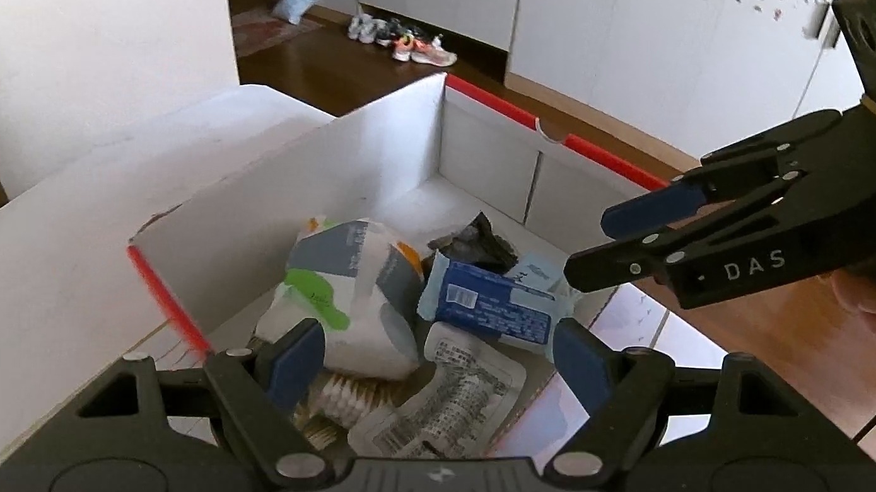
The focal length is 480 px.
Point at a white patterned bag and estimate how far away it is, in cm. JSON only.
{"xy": [344, 292], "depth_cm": 26.1}
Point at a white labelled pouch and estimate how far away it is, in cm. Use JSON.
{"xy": [445, 399], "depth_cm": 26.5}
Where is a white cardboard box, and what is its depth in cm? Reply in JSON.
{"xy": [294, 166], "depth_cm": 31.6}
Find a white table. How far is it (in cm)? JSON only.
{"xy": [54, 261], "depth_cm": 34.1}
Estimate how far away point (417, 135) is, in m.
0.406
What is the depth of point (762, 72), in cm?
137.9
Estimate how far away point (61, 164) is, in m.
0.881
